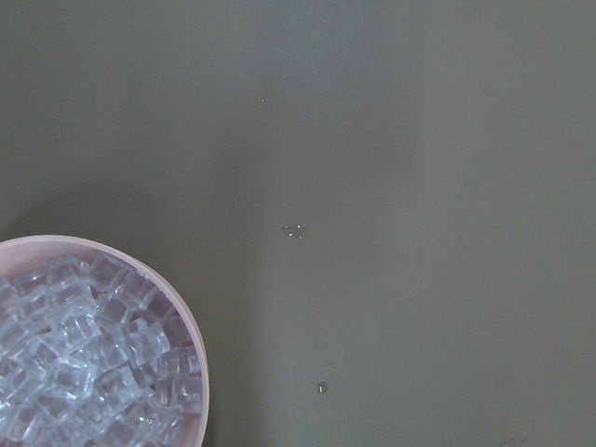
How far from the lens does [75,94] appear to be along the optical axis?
37.1 centimetres

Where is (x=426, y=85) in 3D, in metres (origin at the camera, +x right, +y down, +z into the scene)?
(0.112, -0.120, 0.377)

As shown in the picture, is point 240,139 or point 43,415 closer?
point 43,415

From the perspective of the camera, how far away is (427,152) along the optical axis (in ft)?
1.229

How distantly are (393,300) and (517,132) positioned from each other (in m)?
0.182

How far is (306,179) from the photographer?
0.372 m

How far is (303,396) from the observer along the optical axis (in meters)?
0.366

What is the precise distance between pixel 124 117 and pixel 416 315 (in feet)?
0.996

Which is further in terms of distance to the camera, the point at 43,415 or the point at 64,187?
the point at 64,187

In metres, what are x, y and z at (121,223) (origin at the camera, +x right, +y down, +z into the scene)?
(-0.152, 0.002, 0.369)

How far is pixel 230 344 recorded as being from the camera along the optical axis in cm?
36.6

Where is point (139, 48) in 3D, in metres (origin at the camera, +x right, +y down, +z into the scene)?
(-0.139, -0.150, 0.373)

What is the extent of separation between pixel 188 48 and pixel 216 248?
17.5cm

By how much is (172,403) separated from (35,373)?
0.096m

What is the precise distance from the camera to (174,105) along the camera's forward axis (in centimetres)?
37.2

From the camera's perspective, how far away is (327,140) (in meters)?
0.374

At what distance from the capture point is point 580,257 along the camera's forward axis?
0.374 m

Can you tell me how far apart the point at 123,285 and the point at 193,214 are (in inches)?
3.44

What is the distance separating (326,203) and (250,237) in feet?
0.236

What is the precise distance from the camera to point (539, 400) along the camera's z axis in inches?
14.53
